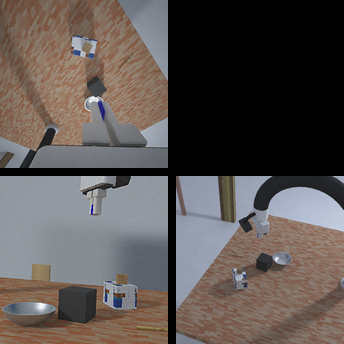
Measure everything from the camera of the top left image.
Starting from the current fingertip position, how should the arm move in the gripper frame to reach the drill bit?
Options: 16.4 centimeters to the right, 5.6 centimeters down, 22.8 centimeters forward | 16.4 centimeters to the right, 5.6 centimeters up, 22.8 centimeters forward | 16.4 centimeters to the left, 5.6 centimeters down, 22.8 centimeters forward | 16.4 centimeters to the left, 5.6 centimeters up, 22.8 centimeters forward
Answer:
16.4 centimeters to the right, 5.6 centimeters up, 22.8 centimeters forward
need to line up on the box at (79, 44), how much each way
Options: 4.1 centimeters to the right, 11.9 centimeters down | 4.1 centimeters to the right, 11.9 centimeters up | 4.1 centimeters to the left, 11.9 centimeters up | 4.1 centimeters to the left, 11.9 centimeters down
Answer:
4.1 centimeters to the left, 11.9 centimeters up
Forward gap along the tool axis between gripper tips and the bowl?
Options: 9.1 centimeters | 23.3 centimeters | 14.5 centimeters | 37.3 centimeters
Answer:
23.3 centimeters
